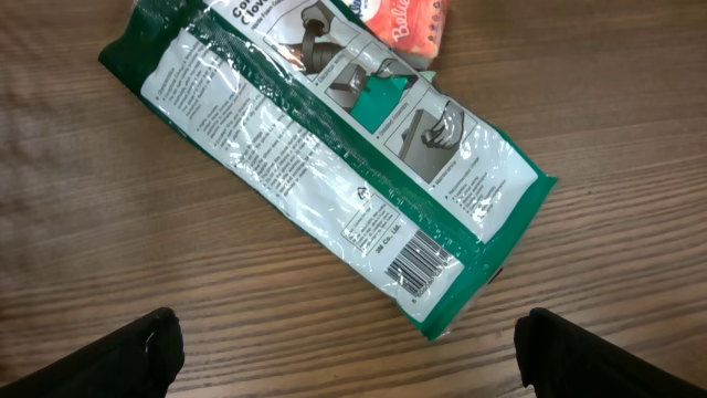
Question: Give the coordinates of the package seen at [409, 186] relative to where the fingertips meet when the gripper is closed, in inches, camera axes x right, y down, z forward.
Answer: (1.4, -1.7, 5.1)

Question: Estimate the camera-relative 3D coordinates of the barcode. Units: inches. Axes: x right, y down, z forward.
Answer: (1.6, 1.6, 9.1)

